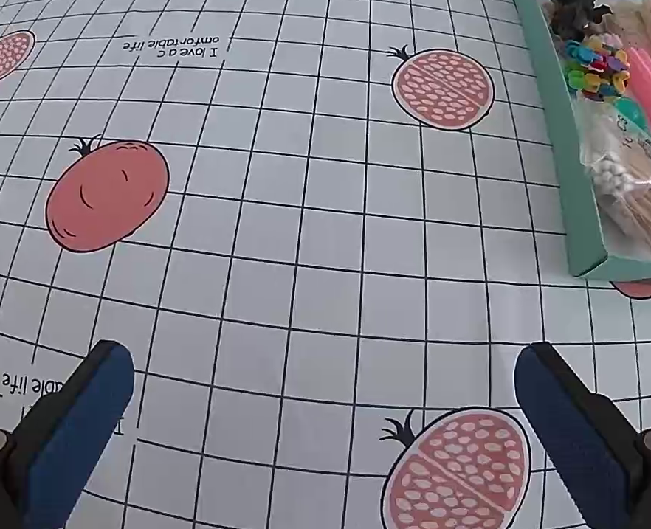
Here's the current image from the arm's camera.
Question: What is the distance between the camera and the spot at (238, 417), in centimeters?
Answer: About 17.4 cm from the camera.

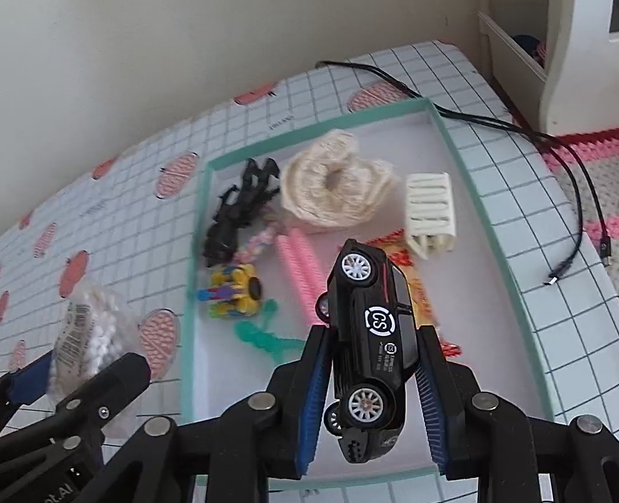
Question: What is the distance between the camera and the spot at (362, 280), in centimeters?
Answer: About 11.3 cm from the camera.

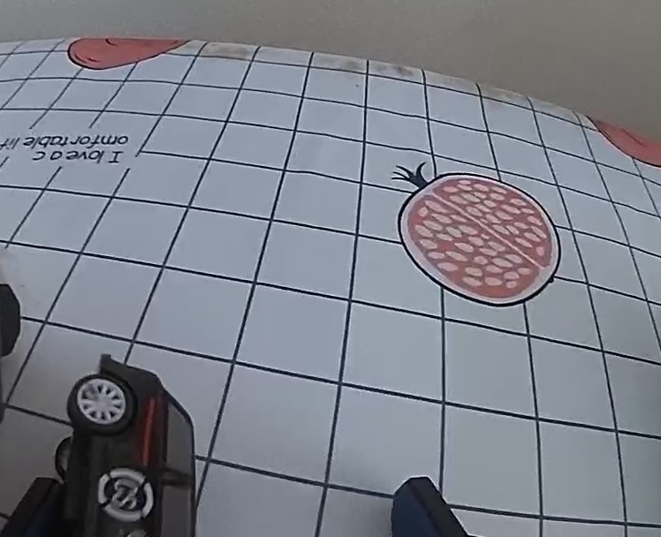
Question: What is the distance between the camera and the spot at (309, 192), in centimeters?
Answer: About 19.7 cm from the camera.

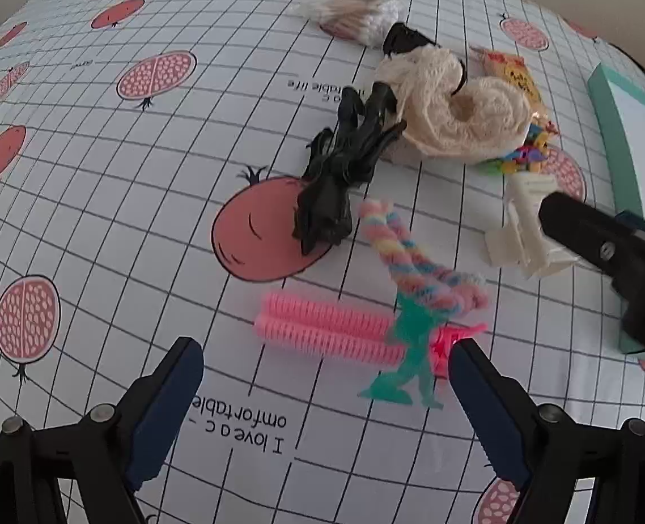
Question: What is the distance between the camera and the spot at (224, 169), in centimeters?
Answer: About 20.2 cm from the camera.

